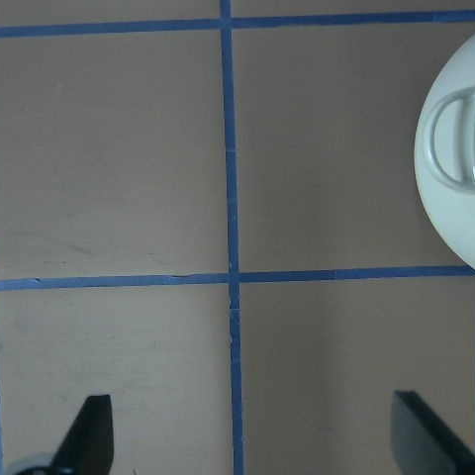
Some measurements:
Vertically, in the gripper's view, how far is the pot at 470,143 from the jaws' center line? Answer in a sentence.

Offset is 10.6 centimeters up.

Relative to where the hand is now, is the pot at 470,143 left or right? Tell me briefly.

Going by the photo, right.

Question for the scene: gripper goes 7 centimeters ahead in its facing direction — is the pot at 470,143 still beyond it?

Yes

